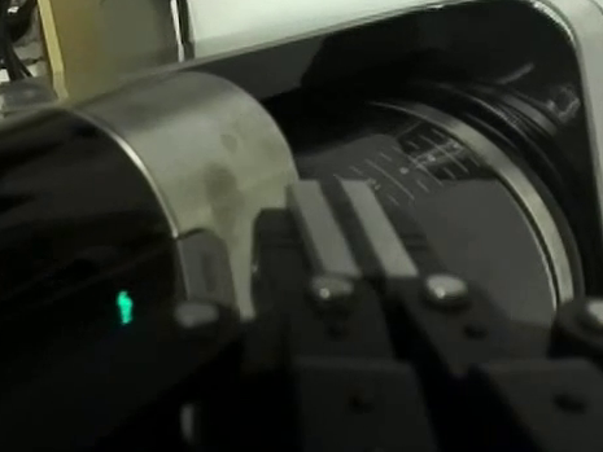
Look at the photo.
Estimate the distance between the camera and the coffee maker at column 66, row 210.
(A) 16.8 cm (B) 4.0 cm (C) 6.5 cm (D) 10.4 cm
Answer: A
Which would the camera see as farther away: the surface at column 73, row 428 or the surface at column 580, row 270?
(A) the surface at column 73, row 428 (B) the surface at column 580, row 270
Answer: B
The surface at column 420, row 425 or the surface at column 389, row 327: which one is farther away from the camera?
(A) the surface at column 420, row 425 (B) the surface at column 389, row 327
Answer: B
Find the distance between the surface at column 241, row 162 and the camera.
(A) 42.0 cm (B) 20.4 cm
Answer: B
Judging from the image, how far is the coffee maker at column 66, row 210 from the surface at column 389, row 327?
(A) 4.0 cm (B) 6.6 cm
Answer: B
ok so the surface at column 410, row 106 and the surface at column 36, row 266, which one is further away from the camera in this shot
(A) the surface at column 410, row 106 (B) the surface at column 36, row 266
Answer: A
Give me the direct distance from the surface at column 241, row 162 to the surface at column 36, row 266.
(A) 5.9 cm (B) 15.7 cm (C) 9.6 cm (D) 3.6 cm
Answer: A
